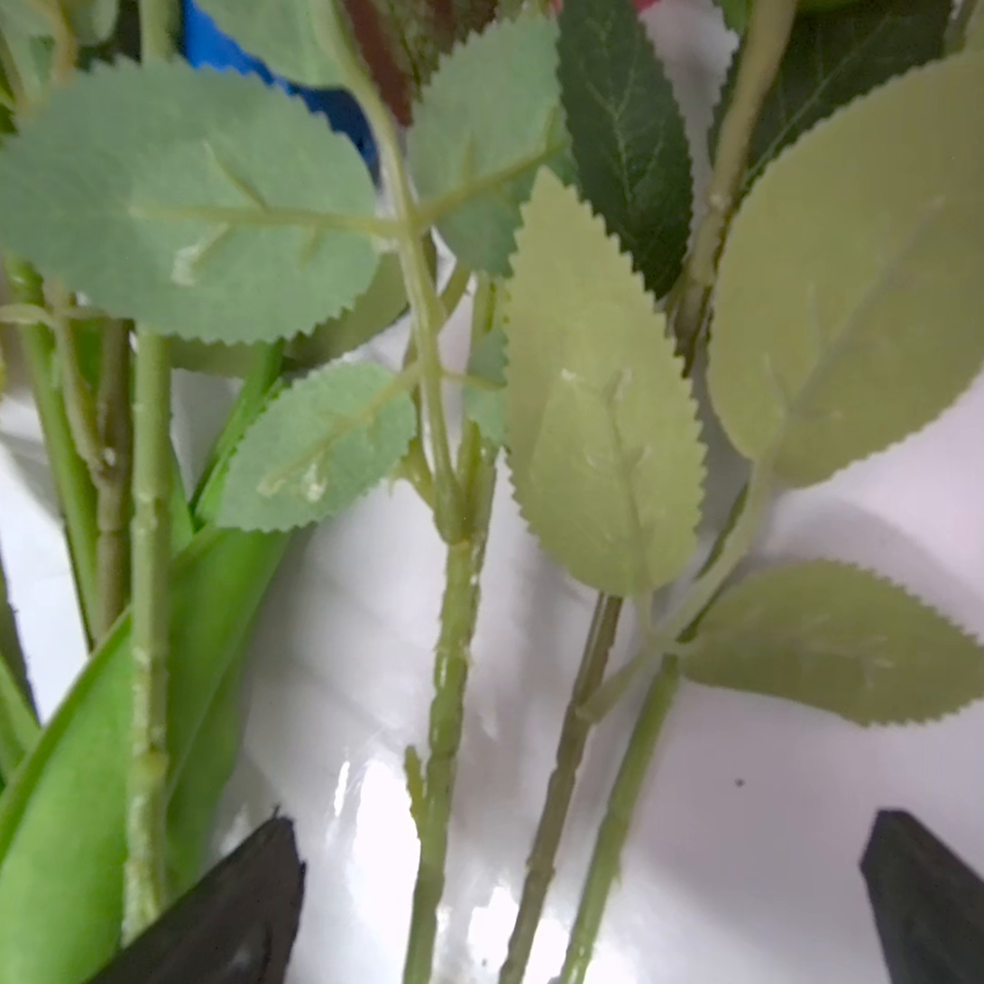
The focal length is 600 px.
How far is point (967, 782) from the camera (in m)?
0.10
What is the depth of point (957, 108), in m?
0.07
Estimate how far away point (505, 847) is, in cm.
11.4
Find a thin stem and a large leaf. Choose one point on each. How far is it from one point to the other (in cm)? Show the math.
Thin stem: pixel (644, 738), depth ~ 10.9 cm
Large leaf: pixel (170, 186), depth ~ 7.3 cm
Gap across the image ~ 9.6 cm
Depth gap = 10.9 - 7.3 = 3.6 cm
Straight-line distance = sqrt(gap across the image**2 + depth gap**2) = sqrt(9.6**2 + 3.6**2) = 10.3 cm
